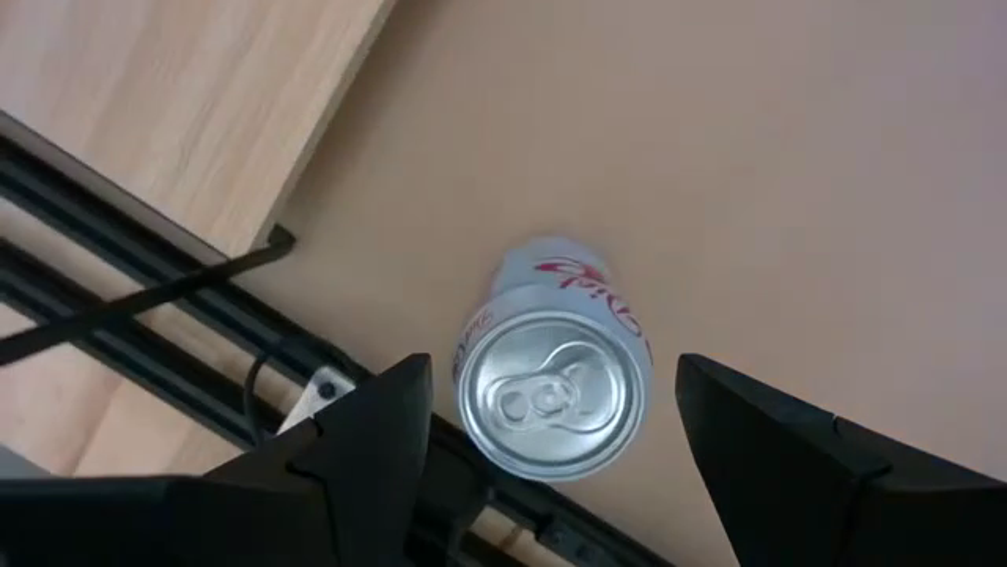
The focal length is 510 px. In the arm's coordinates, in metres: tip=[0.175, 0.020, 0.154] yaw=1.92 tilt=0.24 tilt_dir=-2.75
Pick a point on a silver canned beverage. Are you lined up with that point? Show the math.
Silver canned beverage: at (554, 364)
Going straight down, the gripper lands at: (554, 376)
Offset right in the image ≈ 0.000 m
Offset up in the image ≈ 0.002 m
Image right, in the arm's axes = (cos(yaw), sin(yaw)) = (cos(1.92), sin(1.92)) = (-0.342, 0.940)
Image up, in the arm's axes = (-sin(yaw), cos(yaw)) = (-0.940, -0.342)
Move = offset right × image right + offset up × image up = 0.000 × (-0.342, 0.940) + 0.002 × (-0.940, -0.342) = (-0.002, -0.001) m
Target = tip + move = (0.175, 0.020) + (-0.002, -0.001) = (0.173, 0.019) m
Distance to move = √((-0.002)² + (-0.001)²) = 0.002 m
Lined up (within 0.02 m)? 0.002 < 0.02, so yes
